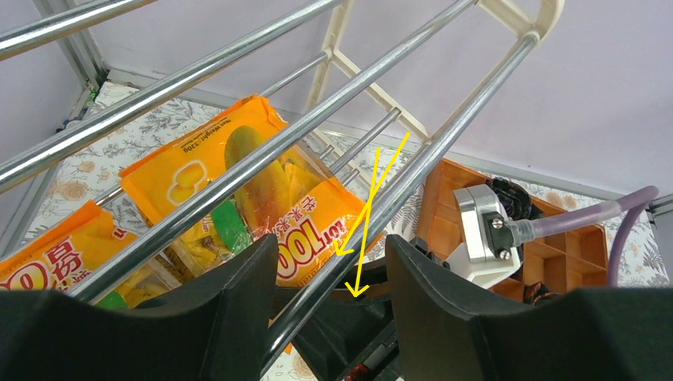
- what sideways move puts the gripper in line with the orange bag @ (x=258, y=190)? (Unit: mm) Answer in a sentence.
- To be in line with the orange bag @ (x=258, y=190), the fingertips should slide 58 millimeters to the left.
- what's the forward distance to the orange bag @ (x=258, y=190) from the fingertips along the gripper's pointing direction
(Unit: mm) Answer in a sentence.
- In the pointing direction, the distance still to close between the jaws and the orange bag @ (x=258, y=190) is 87 millimeters.
